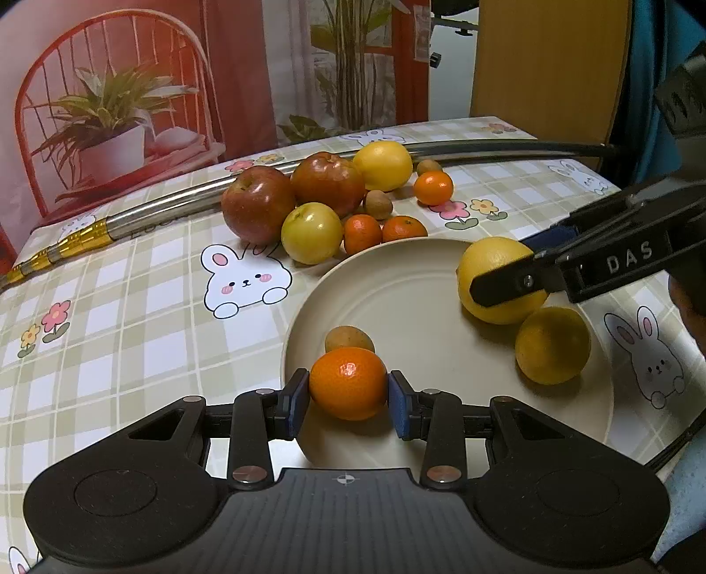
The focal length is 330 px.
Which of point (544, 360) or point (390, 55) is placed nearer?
point (544, 360)

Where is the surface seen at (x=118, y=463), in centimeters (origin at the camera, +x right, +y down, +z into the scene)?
(-5.1, 3.7, 5.3)

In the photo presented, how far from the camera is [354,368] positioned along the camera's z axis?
140 mm

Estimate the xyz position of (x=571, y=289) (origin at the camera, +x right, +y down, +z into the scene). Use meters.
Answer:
(0.097, -0.004, 0.119)

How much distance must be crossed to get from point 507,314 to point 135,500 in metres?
0.19

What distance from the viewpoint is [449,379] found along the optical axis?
0.18 meters

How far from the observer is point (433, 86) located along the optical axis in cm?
88.0

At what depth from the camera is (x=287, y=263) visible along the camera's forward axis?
26.1cm

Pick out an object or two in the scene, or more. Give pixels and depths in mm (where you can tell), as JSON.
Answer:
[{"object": "beige plate", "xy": [397, 283], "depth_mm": 230}, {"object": "steel pole", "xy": [185, 199], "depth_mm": 308}, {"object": "small brown longan", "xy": [349, 339]}, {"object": "tablecloth", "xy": [133, 283], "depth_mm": 253}, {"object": "mandarin", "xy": [349, 383], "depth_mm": 137}]

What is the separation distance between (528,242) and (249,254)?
21.8 cm

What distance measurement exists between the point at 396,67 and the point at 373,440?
0.74 m

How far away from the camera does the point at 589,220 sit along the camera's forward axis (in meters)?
0.17

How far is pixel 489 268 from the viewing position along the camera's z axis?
0.18 m

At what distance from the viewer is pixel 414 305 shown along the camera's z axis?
0.715ft

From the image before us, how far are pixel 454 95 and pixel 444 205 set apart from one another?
35.19 inches

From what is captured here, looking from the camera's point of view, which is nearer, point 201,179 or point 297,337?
point 297,337

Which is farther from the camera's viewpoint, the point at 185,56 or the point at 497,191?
the point at 185,56

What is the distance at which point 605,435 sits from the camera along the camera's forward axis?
124mm
